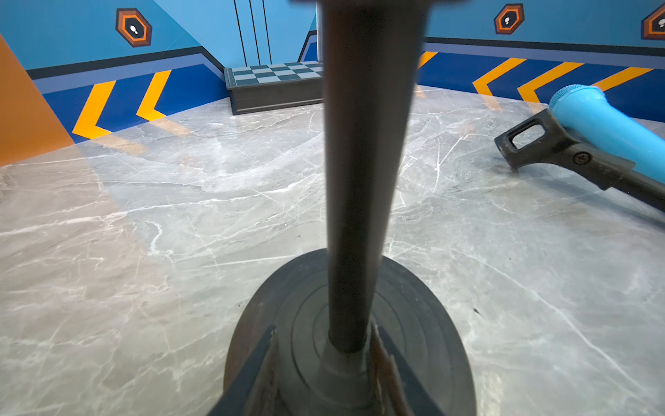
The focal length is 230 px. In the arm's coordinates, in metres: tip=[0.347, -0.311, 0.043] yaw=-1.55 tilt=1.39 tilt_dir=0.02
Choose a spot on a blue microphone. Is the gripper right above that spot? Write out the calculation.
Blue microphone: pixel (583, 110)
Spot straight below the gripper: (325, 335)
Error right in the image ≈ 0.319 m
Error up in the image ≈ 0.246 m
Image right, in the arm's axes = (cos(yaw), sin(yaw)) = (cos(-1.55), sin(-1.55)) = (0.021, -1.000)
Image up, in the arm's axes = (-sin(yaw), cos(yaw)) = (1.000, 0.021)
Move = error right × image right + error up × image up = 0.319 × (0.021, -1.000) + 0.246 × (1.000, 0.021) = (0.253, -0.314) m
Goal = tip + move = (0.347, -0.311) + (0.253, -0.314) = (0.600, -0.625) m
Distance to move = √(0.253² + (-0.314)²) = 0.403 m
Lined up (within 0.02 m)? 0.403 ≥ 0.02, so no
